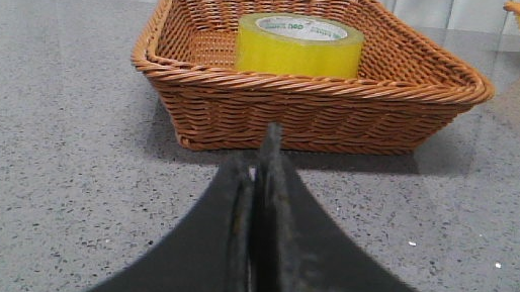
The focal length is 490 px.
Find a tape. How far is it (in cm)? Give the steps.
Position in the image: (281, 43)
Edge pixels: (237, 40), (361, 49)
Size in pixels = sqrt((361 - 237)^2 + (49 - 40)^2) = 124 px
True size ≈ 10.4 cm
Depth = focal length * true size / size in pixels = 490 * 10.4 / 124 = 41.1 cm
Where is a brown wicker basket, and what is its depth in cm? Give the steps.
Position in the image: (412, 87)
Edge pixels: (133, 63), (476, 71)
Size in pixels = sqrt((476 - 133)^2 + (71 - 63)^2) = 343 px
True size ≈ 23.8 cm
Depth = focal length * true size / size in pixels = 490 * 23.8 / 343 = 34.0 cm
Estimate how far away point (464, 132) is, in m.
0.420
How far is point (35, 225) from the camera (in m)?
0.252
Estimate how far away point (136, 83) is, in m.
0.448
